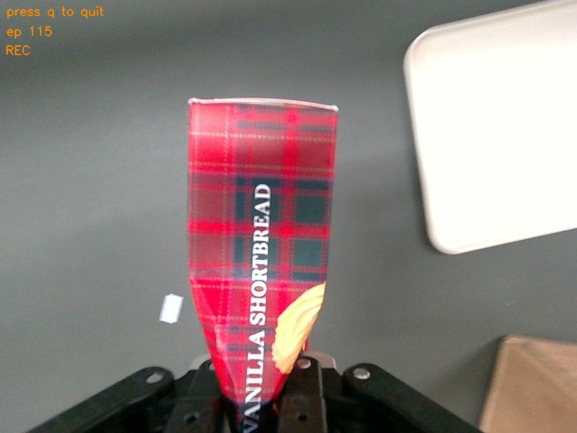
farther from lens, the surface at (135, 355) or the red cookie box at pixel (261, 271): The surface at (135, 355).
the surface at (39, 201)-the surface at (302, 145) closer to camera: The surface at (302, 145).
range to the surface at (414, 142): 42 centimetres.
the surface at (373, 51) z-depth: 40 centimetres.
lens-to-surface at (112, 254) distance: 43 centimetres.
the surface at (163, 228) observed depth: 43 centimetres.
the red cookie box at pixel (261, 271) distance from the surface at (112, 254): 40 centimetres.
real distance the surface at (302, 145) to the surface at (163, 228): 37 centimetres.
